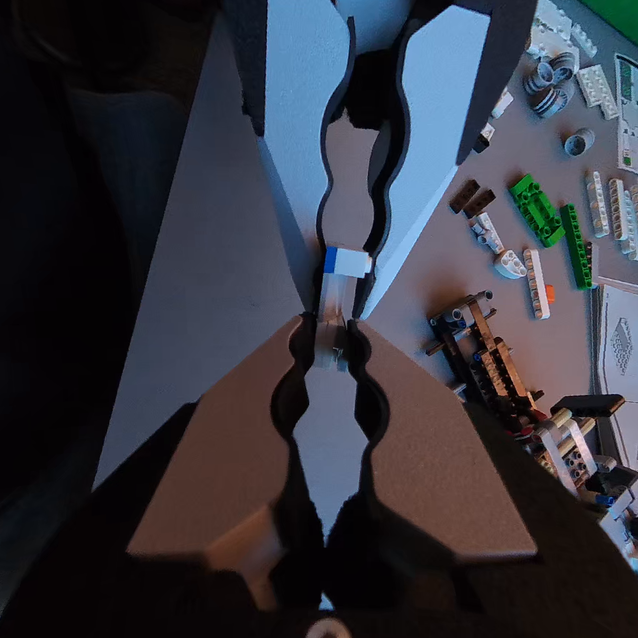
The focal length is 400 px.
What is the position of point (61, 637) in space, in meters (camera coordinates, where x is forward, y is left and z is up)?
(0.050, 0.034, -0.043)

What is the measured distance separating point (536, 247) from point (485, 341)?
0.377 feet

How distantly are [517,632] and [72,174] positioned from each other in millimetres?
302

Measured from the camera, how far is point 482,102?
0.14m

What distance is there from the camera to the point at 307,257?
148mm

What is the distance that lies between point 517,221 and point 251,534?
12.92 inches

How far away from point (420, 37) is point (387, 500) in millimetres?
133

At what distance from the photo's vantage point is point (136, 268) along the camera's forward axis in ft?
1.16

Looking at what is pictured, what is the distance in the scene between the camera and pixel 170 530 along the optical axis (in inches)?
2.52

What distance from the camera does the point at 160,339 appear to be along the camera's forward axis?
216 millimetres

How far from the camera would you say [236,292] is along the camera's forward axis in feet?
0.77

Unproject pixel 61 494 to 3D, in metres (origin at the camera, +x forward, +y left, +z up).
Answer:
(0.299, 0.194, -0.135)

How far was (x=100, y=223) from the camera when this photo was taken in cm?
30.3

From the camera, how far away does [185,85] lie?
3.424 feet

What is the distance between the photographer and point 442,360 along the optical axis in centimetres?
27.3

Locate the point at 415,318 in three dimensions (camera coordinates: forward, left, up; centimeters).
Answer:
(27.3, -6.6, -0.2)
